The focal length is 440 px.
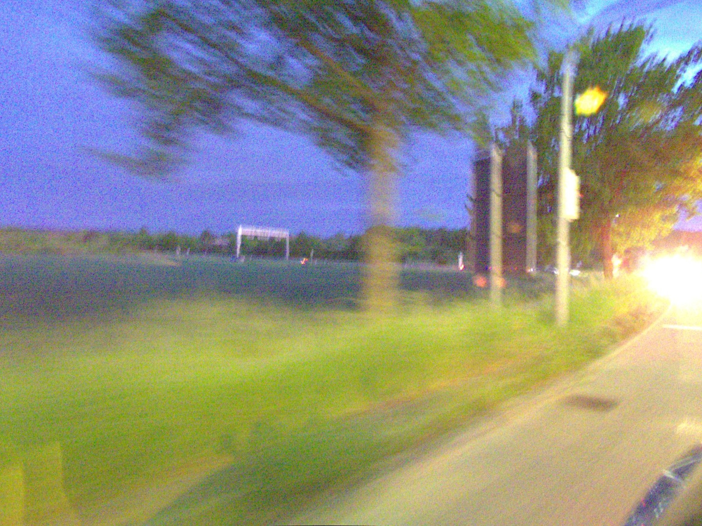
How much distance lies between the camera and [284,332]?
15419 mm

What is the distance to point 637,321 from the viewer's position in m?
10.3

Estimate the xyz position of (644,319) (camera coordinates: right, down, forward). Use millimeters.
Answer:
(6546, 1212, 10136)

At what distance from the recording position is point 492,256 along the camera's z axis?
10346 millimetres

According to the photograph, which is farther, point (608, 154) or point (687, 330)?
point (608, 154)

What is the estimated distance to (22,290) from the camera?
3034 centimetres

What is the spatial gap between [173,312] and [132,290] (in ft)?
46.6

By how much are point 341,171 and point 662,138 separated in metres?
14.7

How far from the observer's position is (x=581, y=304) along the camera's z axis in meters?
9.23

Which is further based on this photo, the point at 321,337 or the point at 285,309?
the point at 285,309

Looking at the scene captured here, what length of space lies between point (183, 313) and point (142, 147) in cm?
1507

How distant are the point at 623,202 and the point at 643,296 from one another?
27.1 ft

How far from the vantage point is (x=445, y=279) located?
52534mm

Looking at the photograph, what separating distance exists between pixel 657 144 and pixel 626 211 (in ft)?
12.3

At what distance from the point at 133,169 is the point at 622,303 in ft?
34.3

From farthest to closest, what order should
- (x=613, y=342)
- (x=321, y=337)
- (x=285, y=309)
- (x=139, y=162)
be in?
(x=285, y=309), (x=321, y=337), (x=613, y=342), (x=139, y=162)

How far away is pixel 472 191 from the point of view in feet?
36.0

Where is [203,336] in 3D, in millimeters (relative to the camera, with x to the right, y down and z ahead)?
(-5110, 2455, 14830)

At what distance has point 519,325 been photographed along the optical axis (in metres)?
6.29

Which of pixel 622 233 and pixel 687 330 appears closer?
pixel 687 330

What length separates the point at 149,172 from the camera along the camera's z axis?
6.74 m

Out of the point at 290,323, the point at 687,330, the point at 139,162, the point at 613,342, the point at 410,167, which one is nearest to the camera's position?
the point at 139,162

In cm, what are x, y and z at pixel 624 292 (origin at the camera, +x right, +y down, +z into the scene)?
(732, 75, 1215)
